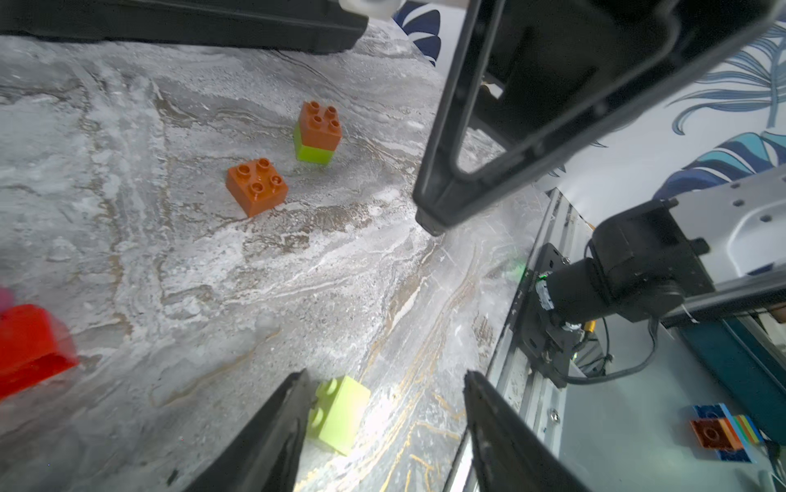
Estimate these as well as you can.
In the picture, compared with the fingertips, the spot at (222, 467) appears lower.
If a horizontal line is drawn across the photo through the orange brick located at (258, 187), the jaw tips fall below it.
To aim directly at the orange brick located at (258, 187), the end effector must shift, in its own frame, up.
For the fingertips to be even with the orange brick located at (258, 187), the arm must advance 130 mm.
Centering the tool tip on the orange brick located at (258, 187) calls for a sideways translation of 94 mm to the left.
